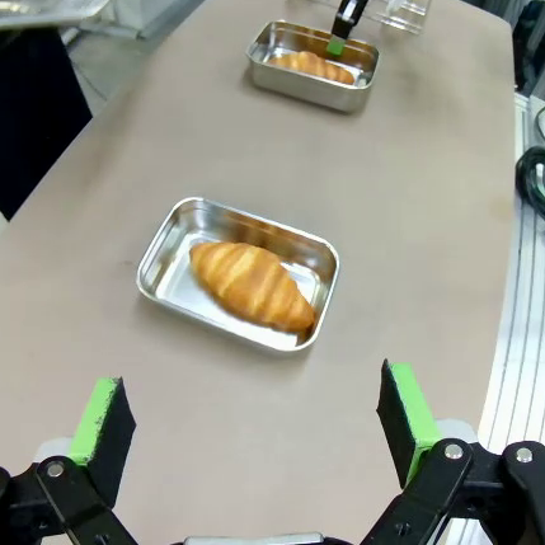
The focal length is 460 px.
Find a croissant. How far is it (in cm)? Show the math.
Pixel: (245, 277)
Edges: (216, 242), (290, 331)
Span in pixels = √((290 − 216)² + (331 − 242)²) = 116 px
True span ≈ 12.0 cm
Distance from the camera = focal length × true span ÷ span in pixels = 460 × 12.0 ÷ 116 = 47.6 cm
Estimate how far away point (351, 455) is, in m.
0.41
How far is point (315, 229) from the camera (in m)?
0.54
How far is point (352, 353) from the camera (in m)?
0.47
